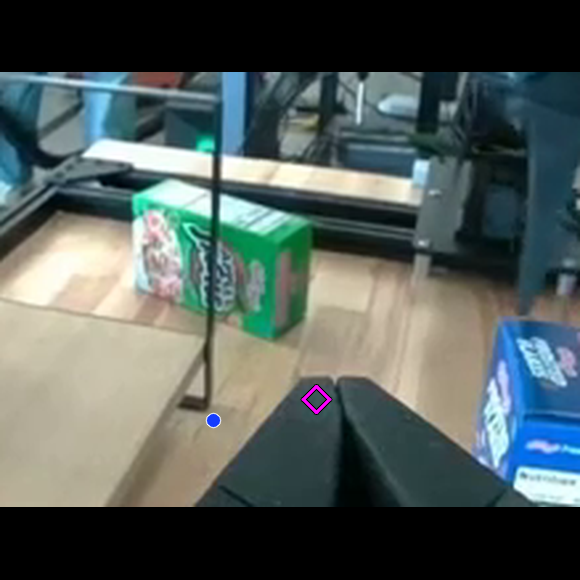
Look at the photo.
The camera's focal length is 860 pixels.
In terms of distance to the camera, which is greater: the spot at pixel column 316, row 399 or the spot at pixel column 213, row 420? the spot at pixel column 213, row 420
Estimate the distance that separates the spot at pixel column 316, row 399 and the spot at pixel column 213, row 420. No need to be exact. 16 in
